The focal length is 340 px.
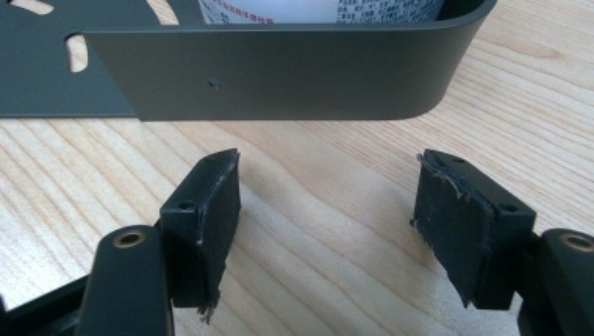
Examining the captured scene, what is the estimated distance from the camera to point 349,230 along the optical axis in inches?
4.17

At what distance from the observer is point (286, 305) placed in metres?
0.096

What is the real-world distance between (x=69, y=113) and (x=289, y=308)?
107 millimetres

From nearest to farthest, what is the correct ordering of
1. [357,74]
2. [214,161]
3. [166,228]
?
[166,228] → [214,161] → [357,74]

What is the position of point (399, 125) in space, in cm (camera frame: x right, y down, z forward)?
(3.8, -1.6, 12.5)

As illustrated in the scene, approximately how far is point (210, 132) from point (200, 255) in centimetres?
6.8

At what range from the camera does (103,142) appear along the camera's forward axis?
0.398ft

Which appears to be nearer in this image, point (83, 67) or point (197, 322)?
point (197, 322)

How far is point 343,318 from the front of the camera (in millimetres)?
94

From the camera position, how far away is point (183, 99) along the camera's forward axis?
0.115 meters

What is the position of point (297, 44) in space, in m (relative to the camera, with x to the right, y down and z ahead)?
(0.000, -0.034, 0.094)

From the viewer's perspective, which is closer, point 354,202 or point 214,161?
point 214,161

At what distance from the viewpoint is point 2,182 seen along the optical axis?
11.4cm

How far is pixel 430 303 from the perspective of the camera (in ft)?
0.314

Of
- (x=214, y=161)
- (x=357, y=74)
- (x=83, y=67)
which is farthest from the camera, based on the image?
(x=83, y=67)

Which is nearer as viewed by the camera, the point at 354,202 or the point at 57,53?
the point at 354,202

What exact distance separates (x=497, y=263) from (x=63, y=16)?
0.629ft

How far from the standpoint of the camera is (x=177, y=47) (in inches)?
3.73

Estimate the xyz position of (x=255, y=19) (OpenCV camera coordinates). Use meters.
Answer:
(-0.012, -0.043, 0.097)

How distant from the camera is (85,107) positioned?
127mm

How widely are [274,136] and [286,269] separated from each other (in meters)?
0.047

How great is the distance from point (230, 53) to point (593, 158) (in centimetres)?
12.8

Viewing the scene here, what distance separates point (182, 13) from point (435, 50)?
11.5 cm
